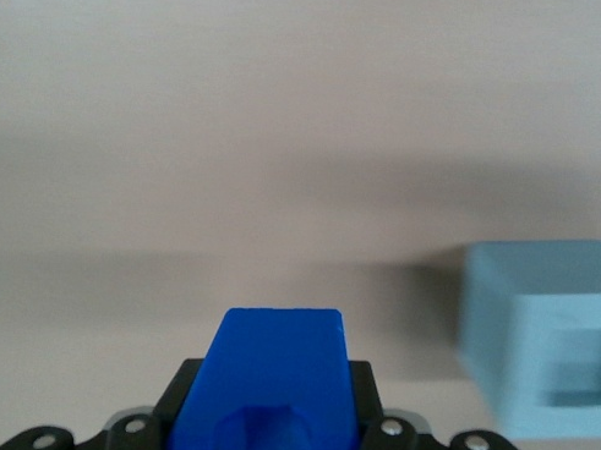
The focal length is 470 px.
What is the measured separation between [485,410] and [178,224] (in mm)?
265

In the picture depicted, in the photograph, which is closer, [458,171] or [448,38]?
[448,38]

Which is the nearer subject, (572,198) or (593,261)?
(593,261)

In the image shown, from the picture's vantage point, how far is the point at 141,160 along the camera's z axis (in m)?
0.293

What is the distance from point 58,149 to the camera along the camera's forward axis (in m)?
0.290

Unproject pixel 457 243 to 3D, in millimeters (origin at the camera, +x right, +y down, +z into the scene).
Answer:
(105, 13, 312)

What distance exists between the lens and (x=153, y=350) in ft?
1.102

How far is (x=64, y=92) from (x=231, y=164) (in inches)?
4.21

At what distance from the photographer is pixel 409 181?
0.982 feet

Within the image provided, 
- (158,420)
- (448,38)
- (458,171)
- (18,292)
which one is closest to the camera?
(158,420)

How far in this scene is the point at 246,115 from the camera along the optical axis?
28.5 centimetres

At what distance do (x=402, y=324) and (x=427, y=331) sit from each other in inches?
0.77

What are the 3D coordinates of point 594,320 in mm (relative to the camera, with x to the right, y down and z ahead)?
(152, 50, 240)

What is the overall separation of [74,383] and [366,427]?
0.301m

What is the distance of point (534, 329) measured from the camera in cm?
24.0

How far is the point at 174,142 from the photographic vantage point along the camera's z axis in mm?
290

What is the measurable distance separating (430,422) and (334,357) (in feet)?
0.844

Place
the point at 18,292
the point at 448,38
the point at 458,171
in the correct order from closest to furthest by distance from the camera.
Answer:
the point at 448,38 < the point at 458,171 < the point at 18,292

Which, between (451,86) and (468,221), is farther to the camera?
(468,221)

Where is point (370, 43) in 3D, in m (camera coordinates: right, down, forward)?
(0.041, -0.107, 0.272)

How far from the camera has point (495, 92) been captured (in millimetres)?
281

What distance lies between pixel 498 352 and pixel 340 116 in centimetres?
16.4

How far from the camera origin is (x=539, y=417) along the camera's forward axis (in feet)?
0.826
